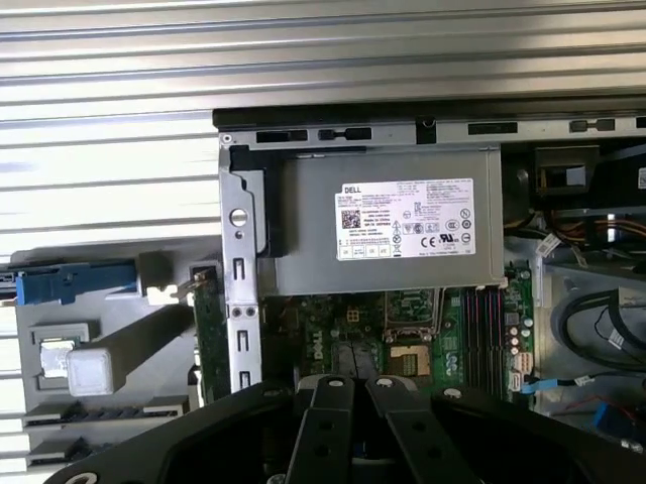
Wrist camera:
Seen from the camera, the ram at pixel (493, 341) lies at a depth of 366mm.
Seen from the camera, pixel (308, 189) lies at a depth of 221mm.
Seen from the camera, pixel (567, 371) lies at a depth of 388mm.
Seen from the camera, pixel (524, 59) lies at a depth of 370mm.
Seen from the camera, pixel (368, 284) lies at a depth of 225mm.
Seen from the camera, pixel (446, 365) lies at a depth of 373mm.
